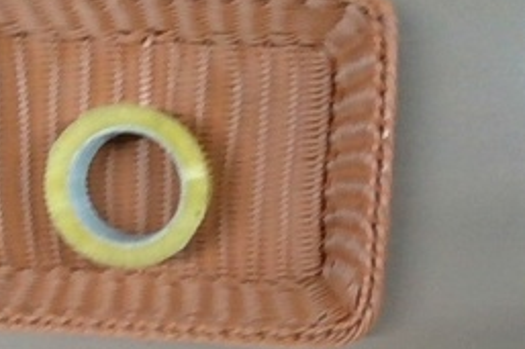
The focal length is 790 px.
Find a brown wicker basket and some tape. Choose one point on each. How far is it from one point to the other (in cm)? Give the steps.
Brown wicker basket: pixel (272, 64), depth ≈ 57.4 cm
Tape: pixel (72, 211), depth ≈ 54.9 cm
Difference across the image ≈ 17.7 cm
Depth difference = 57.4 - 54.9 = 2.5 cm
Total distance = √(difference across the image² + depth difference²) = √(17.7² + 2.5²) = 17.9 cm
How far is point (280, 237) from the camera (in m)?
0.596
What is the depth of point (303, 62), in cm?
57.2
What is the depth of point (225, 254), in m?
0.600
